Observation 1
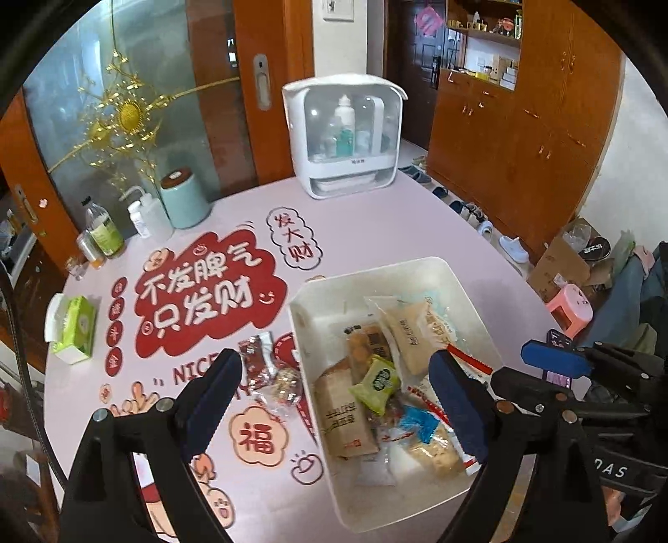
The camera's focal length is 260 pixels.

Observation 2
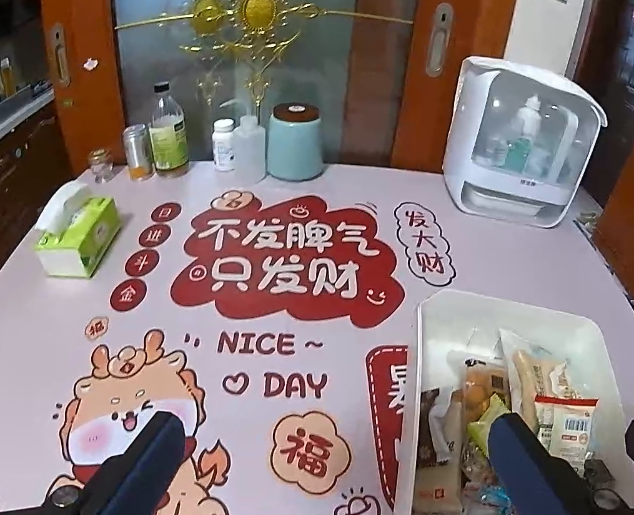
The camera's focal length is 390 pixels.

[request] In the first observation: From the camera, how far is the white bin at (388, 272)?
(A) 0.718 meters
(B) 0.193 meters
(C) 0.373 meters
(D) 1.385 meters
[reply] C
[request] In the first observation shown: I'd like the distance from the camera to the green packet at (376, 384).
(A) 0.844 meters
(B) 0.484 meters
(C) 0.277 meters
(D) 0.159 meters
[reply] C
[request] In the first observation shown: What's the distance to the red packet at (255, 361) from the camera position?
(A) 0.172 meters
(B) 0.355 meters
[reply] B
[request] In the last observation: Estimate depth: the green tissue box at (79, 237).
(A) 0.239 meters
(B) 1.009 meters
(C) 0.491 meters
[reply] C
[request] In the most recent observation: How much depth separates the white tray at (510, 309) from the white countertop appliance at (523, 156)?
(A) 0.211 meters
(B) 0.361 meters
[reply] A
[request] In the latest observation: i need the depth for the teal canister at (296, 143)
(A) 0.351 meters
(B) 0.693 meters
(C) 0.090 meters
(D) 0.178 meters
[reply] B
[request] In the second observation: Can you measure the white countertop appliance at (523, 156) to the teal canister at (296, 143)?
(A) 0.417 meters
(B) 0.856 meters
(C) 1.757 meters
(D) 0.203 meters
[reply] A
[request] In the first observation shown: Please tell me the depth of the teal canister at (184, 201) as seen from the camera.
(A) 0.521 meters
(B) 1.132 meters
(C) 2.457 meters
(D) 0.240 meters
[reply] A
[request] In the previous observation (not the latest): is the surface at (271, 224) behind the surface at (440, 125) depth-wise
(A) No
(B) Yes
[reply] A
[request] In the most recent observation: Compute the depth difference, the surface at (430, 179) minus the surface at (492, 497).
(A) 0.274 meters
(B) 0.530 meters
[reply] B
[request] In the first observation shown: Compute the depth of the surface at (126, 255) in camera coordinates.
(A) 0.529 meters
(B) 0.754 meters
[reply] A
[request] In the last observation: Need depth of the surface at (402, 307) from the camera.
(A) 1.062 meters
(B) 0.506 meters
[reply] B
